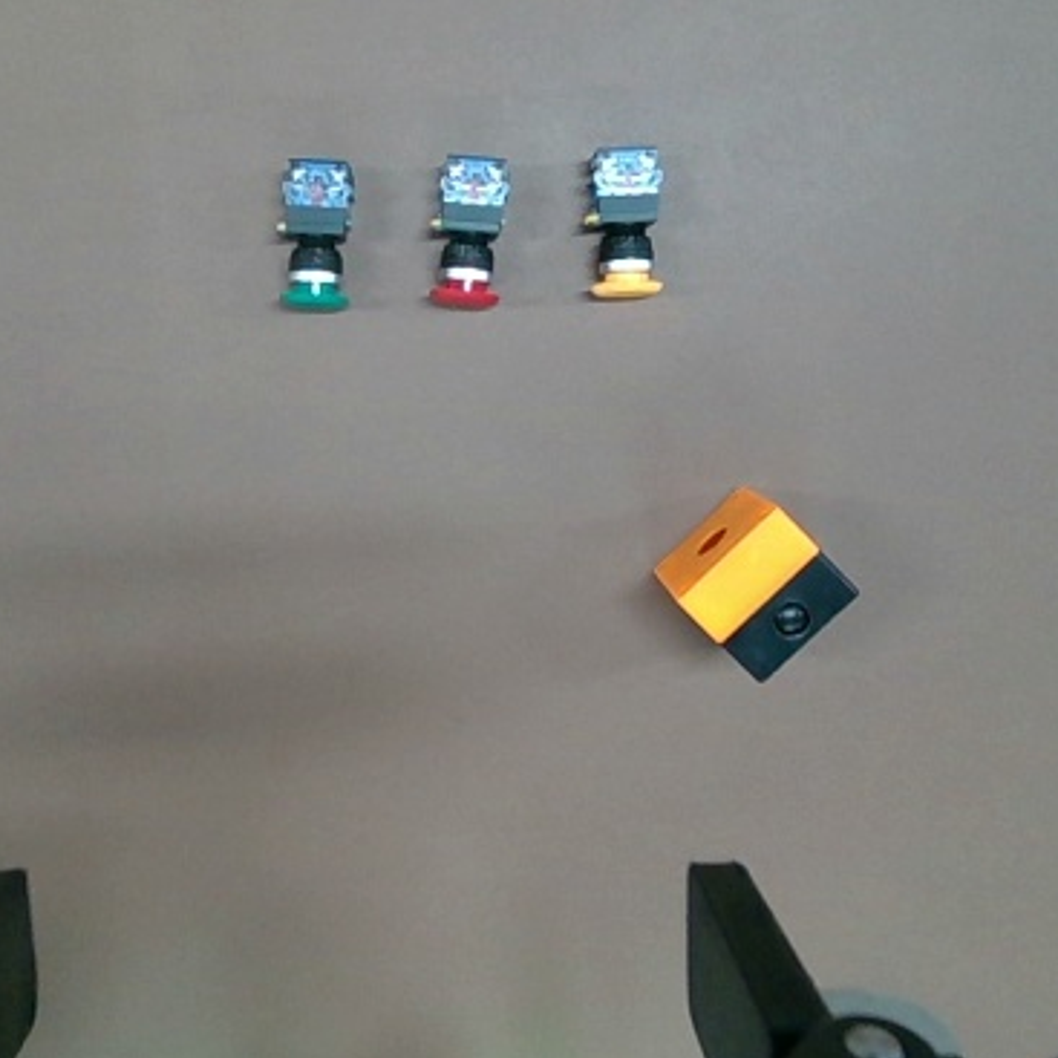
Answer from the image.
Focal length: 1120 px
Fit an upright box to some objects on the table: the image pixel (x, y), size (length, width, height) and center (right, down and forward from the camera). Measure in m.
1. orange and black block: [750, 578]; [0.073, 0.072, 0.082]; [0.117, 0.024, 0.629] m
2. small toy figure: [318, 194]; [0.077, 0.037, 0.031]; [-0.115, -0.161, 0.602] m
3. small toy figure: [624, 180]; [0.081, 0.038, 0.029]; [0.051, -0.167, 0.614] m
4. small toy figure: [474, 188]; [0.079, 0.036, 0.028]; [-0.032, -0.162, 0.609] m

